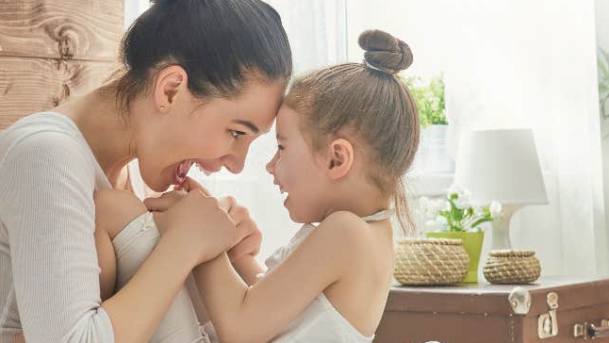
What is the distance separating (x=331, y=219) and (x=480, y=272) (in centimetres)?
149

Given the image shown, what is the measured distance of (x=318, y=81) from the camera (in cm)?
194

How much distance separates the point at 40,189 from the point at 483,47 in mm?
2500

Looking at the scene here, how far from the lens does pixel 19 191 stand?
1568 millimetres

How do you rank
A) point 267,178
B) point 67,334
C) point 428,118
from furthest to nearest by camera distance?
point 428,118
point 267,178
point 67,334

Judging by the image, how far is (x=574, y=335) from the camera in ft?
9.42

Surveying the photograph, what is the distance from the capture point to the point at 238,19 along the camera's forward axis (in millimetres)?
1772

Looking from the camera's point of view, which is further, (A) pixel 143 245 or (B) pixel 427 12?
(B) pixel 427 12

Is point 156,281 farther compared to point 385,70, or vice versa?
point 385,70

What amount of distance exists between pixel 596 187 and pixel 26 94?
90.1 inches

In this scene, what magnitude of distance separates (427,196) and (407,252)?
2.85 ft

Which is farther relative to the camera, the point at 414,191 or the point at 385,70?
the point at 414,191

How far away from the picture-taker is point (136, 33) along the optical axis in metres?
1.80

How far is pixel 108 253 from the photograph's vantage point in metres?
1.65

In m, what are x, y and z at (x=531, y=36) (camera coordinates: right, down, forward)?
(0.74, -0.44, 3.91)

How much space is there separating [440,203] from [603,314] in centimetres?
49

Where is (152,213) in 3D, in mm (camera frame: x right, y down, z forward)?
(-218, 60, 1744)

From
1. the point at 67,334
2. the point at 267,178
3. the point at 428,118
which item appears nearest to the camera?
the point at 67,334

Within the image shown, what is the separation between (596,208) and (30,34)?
2296mm

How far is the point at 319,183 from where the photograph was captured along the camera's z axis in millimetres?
1950

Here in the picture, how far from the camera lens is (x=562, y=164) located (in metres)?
3.97

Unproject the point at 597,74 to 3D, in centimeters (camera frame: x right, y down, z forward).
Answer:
(98, -32, 402)

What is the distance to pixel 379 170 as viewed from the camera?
1.96 meters
